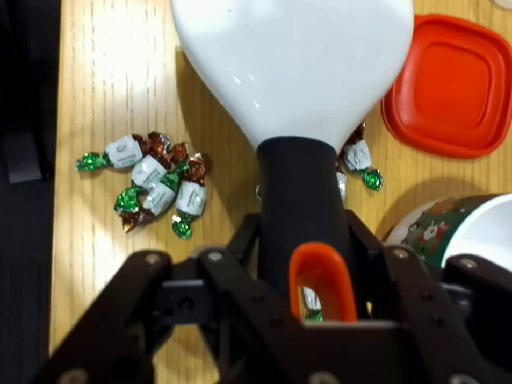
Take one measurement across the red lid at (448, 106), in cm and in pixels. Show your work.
Physical size ≈ 11.2 cm
Opposite edges: (430, 153), (480, 25)
Size in pixels = √((480 − 430)² + (153 − 25)²) = 137 px
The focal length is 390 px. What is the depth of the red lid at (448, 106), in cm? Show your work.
Distance = focal length × physical size / size in pixels = 390 × 11.2 / 137 = 31.9 cm
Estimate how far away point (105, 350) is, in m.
0.085
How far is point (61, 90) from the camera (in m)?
0.280
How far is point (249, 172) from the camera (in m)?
0.306
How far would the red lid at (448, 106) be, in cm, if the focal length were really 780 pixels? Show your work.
Distance = focal length × physical size / size in pixels = 780 × 11.2 / 137 = 63.8 cm
